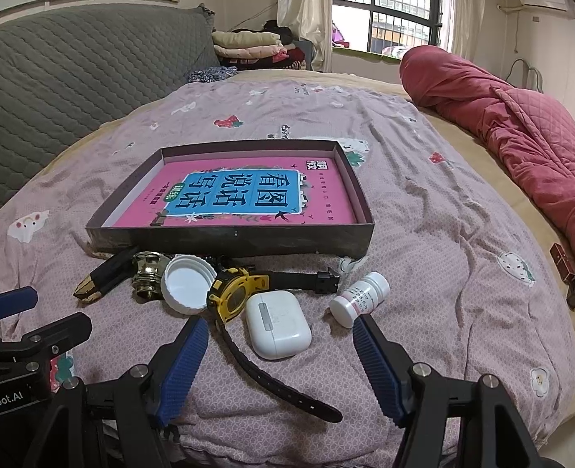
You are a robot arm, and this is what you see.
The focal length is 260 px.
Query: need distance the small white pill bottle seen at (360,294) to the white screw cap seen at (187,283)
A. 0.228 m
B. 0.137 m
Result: B.
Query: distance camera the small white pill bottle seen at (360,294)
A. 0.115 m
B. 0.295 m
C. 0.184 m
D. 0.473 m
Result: C.
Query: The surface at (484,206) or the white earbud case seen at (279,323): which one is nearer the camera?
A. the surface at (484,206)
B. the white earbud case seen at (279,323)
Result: B.
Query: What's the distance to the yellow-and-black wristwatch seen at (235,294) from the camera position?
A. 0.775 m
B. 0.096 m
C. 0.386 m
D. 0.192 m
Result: D.
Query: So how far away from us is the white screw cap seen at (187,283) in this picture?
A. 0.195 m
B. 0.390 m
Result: A.
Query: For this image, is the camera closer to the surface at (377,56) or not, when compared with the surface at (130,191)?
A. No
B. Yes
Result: A.
